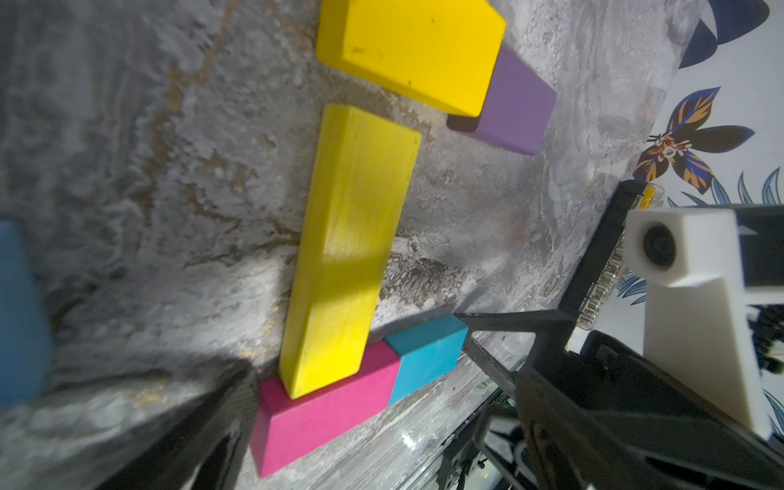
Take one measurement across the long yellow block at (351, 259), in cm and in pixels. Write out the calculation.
Real size ≈ 2.9 cm
Endpoints: (300, 247), (384, 268)
Apparent size = √((384 − 300)² + (268 − 247)²) = 87 px
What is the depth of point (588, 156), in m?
0.24
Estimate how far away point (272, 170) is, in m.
0.07
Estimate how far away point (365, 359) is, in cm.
12.1
